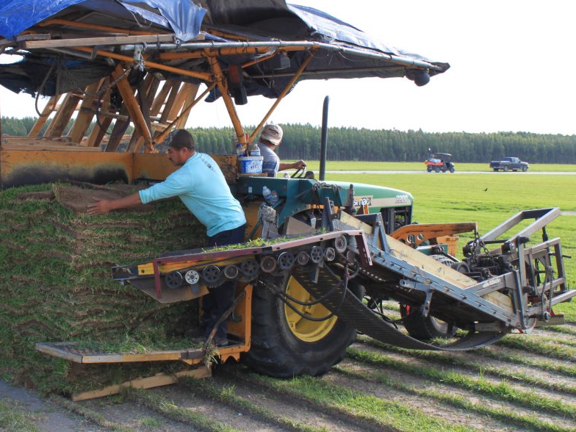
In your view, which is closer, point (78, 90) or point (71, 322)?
point (71, 322)

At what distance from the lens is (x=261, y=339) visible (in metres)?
5.95

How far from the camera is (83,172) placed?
651cm

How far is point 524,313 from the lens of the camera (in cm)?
719

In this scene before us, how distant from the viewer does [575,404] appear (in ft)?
18.7

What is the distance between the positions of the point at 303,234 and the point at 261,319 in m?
0.81

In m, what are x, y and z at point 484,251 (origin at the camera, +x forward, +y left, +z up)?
(7.80, -2.05, -0.37)

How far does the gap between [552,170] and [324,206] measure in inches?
2884

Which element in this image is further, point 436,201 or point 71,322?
point 436,201

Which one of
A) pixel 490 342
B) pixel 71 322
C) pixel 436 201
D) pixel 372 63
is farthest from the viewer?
pixel 436 201

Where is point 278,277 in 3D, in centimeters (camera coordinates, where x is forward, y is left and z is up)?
(596, 8, -50)

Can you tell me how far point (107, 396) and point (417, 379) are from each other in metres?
2.58

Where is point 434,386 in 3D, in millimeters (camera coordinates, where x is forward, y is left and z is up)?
(6169, -1210, -1406)

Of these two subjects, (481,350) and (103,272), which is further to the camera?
(481,350)

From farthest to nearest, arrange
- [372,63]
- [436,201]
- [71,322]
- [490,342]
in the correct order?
1. [436,201]
2. [372,63]
3. [490,342]
4. [71,322]

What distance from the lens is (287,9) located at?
7.09 m

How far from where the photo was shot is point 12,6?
16.9 ft

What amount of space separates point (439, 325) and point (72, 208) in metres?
4.28

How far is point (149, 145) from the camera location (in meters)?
7.49

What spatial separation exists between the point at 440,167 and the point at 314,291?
2355 inches

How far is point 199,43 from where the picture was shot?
6060 mm

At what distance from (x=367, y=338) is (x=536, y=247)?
1943 millimetres

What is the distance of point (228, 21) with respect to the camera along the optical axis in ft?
23.9
